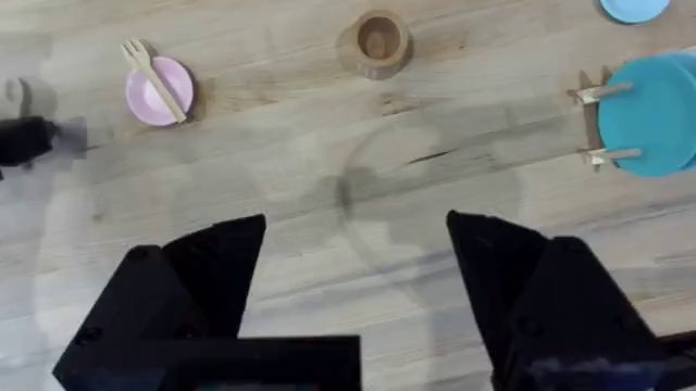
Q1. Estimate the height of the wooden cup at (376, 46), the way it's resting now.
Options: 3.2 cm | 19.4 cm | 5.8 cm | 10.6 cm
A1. 5.8 cm

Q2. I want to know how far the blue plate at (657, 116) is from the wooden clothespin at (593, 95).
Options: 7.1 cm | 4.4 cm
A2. 7.1 cm

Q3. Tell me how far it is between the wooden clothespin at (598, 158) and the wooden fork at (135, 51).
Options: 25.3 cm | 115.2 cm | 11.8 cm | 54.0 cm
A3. 54.0 cm

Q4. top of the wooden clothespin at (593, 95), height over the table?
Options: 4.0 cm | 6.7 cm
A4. 6.7 cm

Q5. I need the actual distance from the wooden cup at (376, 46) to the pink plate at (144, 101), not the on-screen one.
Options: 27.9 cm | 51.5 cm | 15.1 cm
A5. 27.9 cm

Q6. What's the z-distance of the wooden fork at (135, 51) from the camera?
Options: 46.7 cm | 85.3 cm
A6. 46.7 cm

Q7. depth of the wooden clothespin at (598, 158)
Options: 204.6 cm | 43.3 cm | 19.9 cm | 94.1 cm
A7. 43.3 cm

